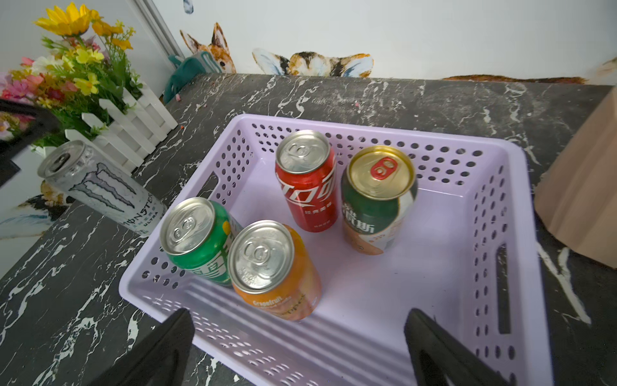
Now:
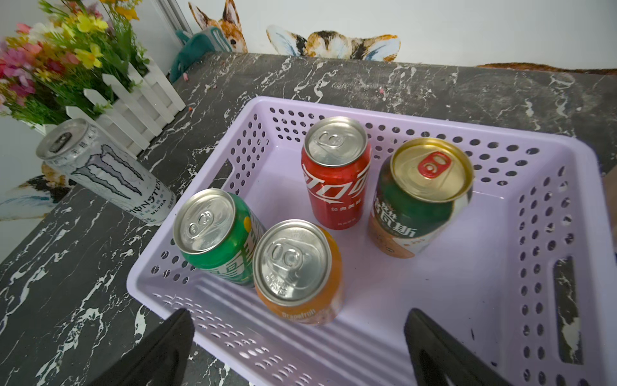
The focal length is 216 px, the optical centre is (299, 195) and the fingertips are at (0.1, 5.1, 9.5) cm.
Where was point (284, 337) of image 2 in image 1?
[266, 333]
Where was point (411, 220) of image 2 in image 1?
[369, 218]
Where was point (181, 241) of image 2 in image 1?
[166, 244]
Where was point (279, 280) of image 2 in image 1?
[250, 273]
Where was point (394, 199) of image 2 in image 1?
[352, 200]
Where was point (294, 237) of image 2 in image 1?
[264, 235]
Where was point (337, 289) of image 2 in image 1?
[303, 279]
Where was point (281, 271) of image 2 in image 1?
[252, 265]
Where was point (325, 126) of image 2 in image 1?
[294, 139]
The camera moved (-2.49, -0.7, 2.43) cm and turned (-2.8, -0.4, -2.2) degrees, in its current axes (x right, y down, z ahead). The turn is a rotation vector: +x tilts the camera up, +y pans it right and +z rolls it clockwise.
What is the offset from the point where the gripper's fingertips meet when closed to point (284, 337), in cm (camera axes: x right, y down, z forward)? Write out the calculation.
Same point in image 1: (266, 333)
Lens distortion: small
With the camera's turn undone = (266, 333) rotated by (2.8, 0.4, 2.2) degrees = (264, 317)
Shift in x = 264 − 284 = -20 px
Pixels from centre = 264 − 299 = -35 px
Depth = (focal length × move right − pixels from centre × move ahead) / shift = (216 × (-2.49) − (-35) × 2.43) / (-20) = (-537.84 − (-85.05)) / (-20) = -452.79 / (-20) = 22.6 cm
Right of the camera ≈ -1.5 cm
Down from the camera ≈ 13.8 cm
Offset = (right, down, depth) − fingertips = (-1.5, 13.8, 22.6) − (0.1, 5.1, 9.5) = (-1.6, 8.7, 13.1) cm
Is that point where the fingertips would close? no
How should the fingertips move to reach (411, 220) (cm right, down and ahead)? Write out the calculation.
Same point in image 1: (369, 218)
Lens distortion: small
With the camera's turn undone = (369, 218) rotated by (2.8, 0.4, 2.2) degrees = (370, 210)
Shift in x = 370 − 411 = -41 px
Pixels from centre = 370 − 299 = 71 px
Depth = (focal length × move right − pixels from centre × move ahead) / shift = (216 × (-2.49) − 71 × 2.43) / (-41) = (-537.84 − 172.53) / (-41) = -710.37 / (-41) = 17.3 cm
Right of the camera = (x − centre x) × depth / focal length = (411 − 299) × 17.3 / 216 = 9.0 cm
Down from the camera = (y − centre y) × depth / focal length = (220 − 195) × 17.3 / 216 = 2.0 cm
Offset = (right, down, depth) − fingertips = (9.0, 2.0, 17.3) − (0.1, 5.1, 9.5) = (8.9, -3.1, 7.8) cm
Is that point where the fingertips would close? no
